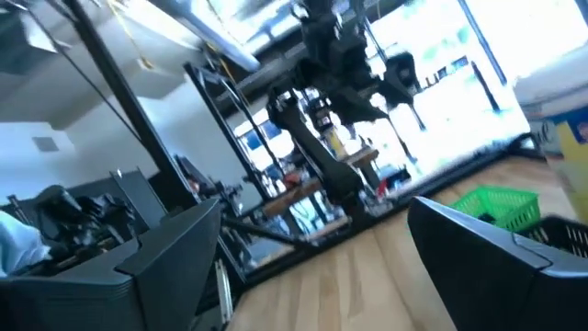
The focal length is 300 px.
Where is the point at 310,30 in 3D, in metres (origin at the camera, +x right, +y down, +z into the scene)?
(0.025, -0.204, 0.451)

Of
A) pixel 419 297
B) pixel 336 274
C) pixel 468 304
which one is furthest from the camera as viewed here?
pixel 336 274

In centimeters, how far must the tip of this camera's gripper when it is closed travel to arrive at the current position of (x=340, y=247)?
63.8

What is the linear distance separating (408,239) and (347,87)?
324 mm

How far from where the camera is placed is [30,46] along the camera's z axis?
98.04 inches

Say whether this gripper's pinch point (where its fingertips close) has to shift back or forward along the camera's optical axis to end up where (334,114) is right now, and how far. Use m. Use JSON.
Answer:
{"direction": "forward", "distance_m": 0.328}

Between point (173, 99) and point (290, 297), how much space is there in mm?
4239

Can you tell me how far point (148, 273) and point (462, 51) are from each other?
16.490ft

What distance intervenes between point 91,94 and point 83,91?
13.4 cm

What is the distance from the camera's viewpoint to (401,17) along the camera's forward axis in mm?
4307

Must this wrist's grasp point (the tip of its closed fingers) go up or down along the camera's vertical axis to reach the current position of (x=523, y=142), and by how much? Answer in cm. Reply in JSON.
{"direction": "up", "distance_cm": 7.1}

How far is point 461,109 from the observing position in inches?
167.12

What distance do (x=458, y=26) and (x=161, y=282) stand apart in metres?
5.075

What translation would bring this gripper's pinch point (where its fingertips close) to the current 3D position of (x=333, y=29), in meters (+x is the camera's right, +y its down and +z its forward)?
(0.048, -0.222, 0.339)

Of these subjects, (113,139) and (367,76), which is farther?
(113,139)

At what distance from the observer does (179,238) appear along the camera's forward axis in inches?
2.96

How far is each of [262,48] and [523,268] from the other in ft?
15.311

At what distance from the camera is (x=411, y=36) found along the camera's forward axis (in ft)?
14.156

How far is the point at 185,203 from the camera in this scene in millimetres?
771

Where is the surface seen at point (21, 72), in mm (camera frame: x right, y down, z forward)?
(-2490, -857, 2717)

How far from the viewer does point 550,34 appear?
3.708m

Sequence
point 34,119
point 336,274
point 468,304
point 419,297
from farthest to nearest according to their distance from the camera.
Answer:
1. point 34,119
2. point 336,274
3. point 419,297
4. point 468,304

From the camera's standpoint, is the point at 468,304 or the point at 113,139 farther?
the point at 113,139

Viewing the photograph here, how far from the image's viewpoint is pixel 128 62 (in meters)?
3.539

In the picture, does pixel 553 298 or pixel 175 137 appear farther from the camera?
pixel 175 137

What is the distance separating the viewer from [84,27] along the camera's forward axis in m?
0.742

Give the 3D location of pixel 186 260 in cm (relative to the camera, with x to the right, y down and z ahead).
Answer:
(-2.8, 2.5, 8.0)
